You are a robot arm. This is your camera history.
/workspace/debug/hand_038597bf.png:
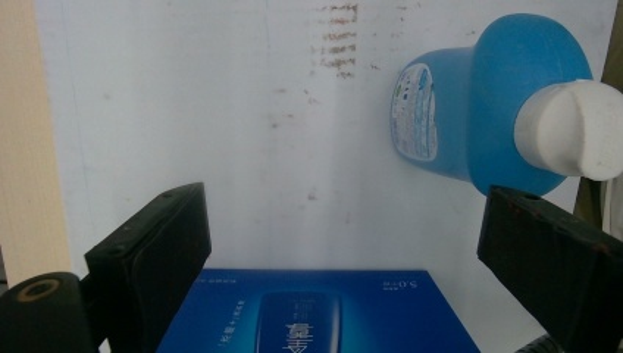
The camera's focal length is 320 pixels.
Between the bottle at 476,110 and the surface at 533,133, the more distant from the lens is the bottle at 476,110.
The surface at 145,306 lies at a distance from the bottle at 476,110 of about 13.8 cm.
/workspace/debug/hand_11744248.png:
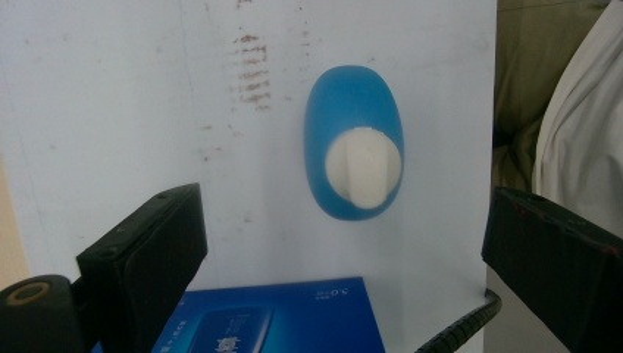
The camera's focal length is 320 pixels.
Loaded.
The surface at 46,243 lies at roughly 33.3 cm from the camera.
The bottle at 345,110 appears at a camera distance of 15.3 cm.
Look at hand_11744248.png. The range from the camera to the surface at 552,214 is 7.5 cm.
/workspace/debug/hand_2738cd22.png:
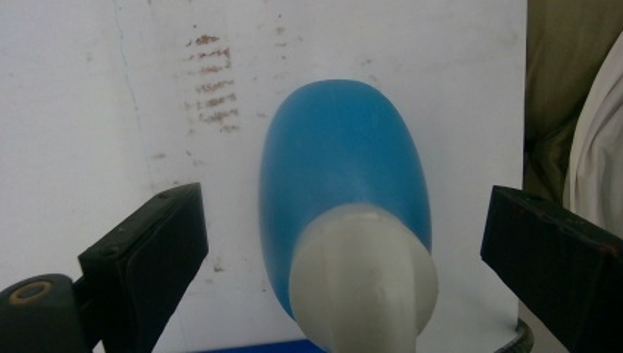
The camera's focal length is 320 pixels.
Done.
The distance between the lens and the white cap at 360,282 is 6.0 cm.
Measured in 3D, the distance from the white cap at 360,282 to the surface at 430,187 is 21.8 cm.
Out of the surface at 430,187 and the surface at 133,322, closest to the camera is the surface at 133,322.
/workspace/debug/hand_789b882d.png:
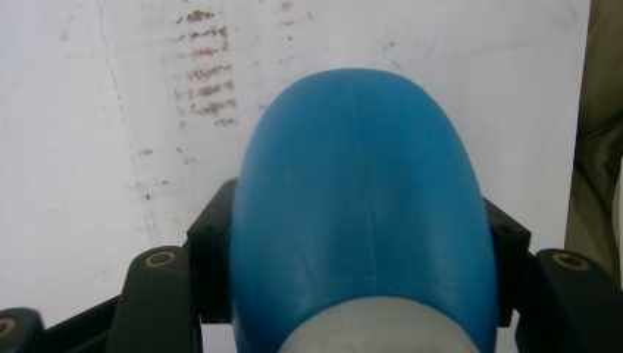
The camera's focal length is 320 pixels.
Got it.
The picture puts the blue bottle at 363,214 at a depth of 6.8 cm.
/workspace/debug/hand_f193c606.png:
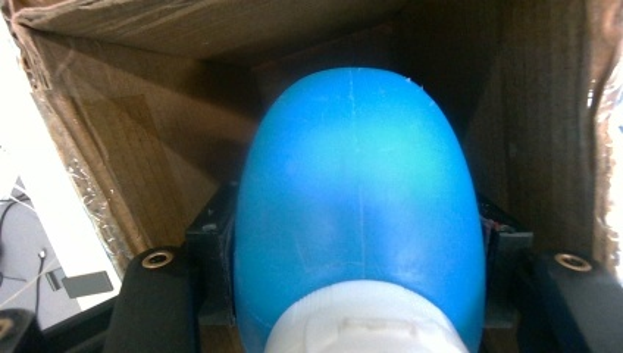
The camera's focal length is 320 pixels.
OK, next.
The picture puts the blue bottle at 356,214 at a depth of 6.6 cm.
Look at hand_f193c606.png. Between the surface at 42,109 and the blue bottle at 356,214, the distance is 6.4 cm.
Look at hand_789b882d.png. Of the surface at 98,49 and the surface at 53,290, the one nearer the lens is the surface at 98,49.
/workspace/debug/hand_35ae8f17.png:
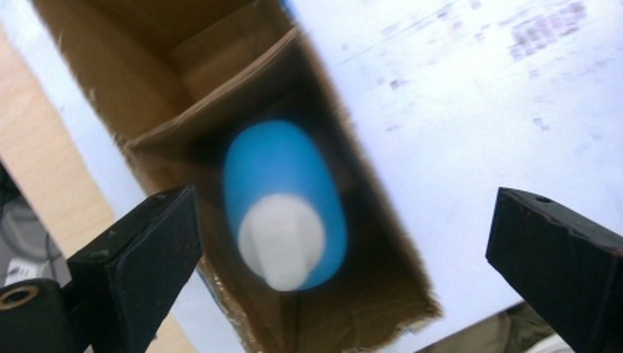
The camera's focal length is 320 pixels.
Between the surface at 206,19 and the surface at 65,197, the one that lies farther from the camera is the surface at 65,197.
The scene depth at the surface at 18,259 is 98.4 cm.
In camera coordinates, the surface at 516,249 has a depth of 8.4 cm.
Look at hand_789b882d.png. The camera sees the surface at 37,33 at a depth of 19.8 cm.
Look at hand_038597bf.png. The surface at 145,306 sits 6.4 cm from the camera.
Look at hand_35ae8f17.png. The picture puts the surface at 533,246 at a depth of 7.8 cm.
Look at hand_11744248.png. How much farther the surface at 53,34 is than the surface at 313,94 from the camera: 12.8 cm.
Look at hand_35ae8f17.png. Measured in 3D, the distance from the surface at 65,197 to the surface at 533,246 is 40.4 cm.
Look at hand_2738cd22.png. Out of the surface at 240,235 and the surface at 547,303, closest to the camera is the surface at 547,303.
